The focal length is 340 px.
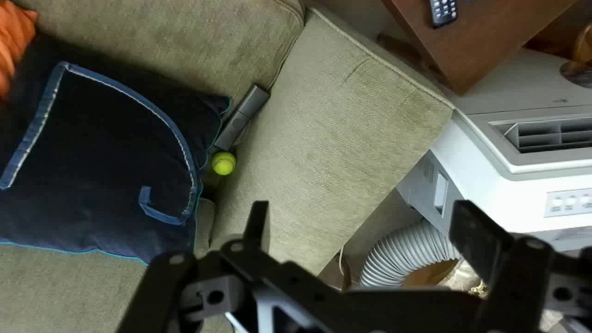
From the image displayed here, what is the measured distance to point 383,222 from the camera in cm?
125.9

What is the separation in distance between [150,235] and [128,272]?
254 mm

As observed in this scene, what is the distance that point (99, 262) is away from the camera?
0.79m

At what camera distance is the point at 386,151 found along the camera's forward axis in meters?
0.62

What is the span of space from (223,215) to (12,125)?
1.464ft

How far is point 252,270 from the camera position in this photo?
101mm

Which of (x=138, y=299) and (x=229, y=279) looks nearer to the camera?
(x=138, y=299)

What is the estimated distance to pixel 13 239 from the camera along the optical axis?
0.57m

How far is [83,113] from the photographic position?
62.3cm

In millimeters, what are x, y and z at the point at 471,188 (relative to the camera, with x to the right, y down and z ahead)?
(328, 37, 639)

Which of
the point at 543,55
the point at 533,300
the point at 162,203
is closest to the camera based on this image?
the point at 533,300

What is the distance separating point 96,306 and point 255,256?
83.4 centimetres

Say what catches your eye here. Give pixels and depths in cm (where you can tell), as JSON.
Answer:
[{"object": "grey hose", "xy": [406, 254], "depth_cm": 102.9}, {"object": "dark remote", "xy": [445, 10]}]

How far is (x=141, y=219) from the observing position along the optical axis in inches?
24.52

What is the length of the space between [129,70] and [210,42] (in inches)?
7.15

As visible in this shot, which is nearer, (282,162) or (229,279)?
(229,279)

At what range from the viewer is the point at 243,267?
10.4cm

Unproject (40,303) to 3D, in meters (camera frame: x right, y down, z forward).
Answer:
(-0.547, 0.285, 0.721)
